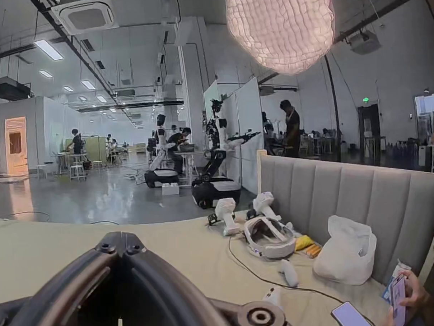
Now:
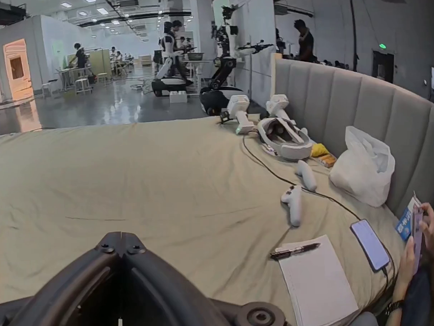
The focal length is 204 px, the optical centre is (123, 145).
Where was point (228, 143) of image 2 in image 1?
[214, 249]
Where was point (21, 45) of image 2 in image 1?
[22, 122]
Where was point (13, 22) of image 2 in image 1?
[17, 98]
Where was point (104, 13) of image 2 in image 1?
[102, 100]
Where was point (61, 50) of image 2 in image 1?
[59, 133]
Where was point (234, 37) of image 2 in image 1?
[224, 130]
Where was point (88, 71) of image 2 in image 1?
[84, 158]
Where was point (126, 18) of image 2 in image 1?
[123, 106]
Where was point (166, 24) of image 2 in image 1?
[159, 117]
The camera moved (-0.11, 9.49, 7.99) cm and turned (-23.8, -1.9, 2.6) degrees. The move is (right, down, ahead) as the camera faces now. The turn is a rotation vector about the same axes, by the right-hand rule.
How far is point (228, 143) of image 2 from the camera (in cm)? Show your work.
Match in image 1: (214, 249)
Lens distortion: too large to triangulate
Depth by eye ≈ 80.5 cm
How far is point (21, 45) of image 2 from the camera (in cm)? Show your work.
Match in image 1: (22, 122)
Lens distortion: too large to triangulate
Depth by eye ≈ 634.3 cm
